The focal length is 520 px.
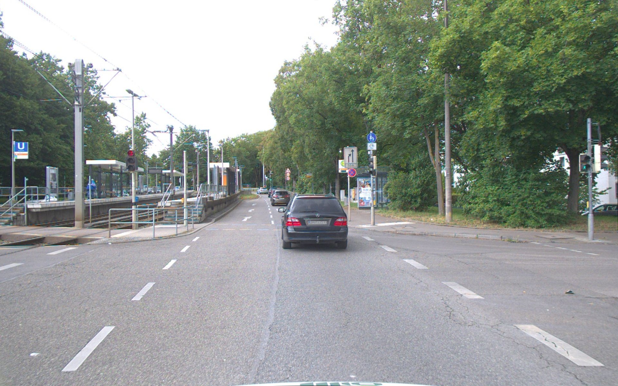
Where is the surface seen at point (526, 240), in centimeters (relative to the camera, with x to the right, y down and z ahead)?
(696, 159, 1705)

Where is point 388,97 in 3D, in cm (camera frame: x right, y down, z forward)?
(379, -445, 2635)

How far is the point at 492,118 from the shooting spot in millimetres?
19083

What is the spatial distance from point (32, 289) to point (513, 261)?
9.75 meters

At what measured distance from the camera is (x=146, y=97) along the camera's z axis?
24844 mm

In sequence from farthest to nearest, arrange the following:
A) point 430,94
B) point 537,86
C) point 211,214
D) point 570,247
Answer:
point 211,214 > point 430,94 > point 537,86 > point 570,247

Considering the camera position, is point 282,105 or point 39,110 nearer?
point 282,105

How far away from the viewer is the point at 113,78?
81.8 feet

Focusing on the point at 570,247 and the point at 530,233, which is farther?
the point at 530,233

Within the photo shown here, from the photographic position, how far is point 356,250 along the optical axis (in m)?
13.9

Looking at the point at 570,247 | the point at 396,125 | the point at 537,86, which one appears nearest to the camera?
the point at 570,247

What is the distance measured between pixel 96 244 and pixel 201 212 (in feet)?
37.1

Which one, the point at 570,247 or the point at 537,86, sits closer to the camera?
the point at 570,247

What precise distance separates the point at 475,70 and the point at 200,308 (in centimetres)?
1748

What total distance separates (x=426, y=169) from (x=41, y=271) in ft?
75.8

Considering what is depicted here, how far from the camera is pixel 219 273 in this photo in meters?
9.63

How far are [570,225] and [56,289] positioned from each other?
744 inches

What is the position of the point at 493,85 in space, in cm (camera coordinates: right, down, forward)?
(645, -359, 1872)

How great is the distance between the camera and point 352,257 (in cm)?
1255

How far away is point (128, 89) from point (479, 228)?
14555 millimetres

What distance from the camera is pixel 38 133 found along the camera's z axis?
5145cm

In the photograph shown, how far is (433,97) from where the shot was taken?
24.0 metres

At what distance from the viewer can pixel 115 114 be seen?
71839 millimetres
